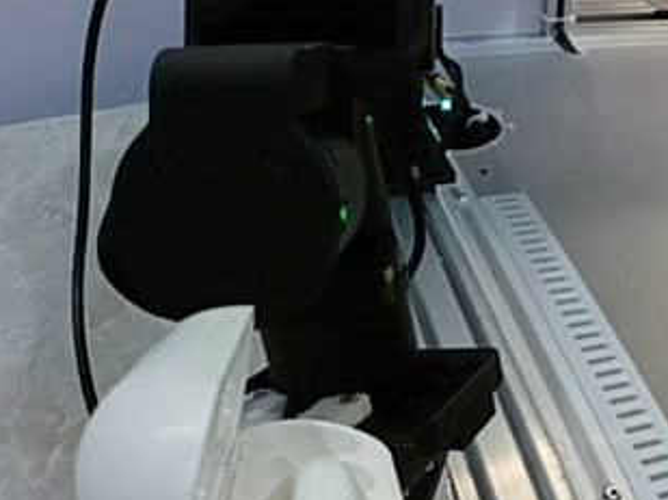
> distance from camera to point x=286, y=107?
163 mm
> In the actual world, point x=660, y=451 is how far from point x=502, y=53?
550 mm
> How far does point x=582, y=206 lie from the point of view of this shot?
548 mm
> Quick one: point x=245, y=133 nearer the lens than point x=615, y=494?
Yes
> Which one is deeper in the image, point x=660, y=451 or point x=502, y=53?
Point x=502, y=53
> How far into the scene is point x=225, y=468, counting from the camera?
81 mm
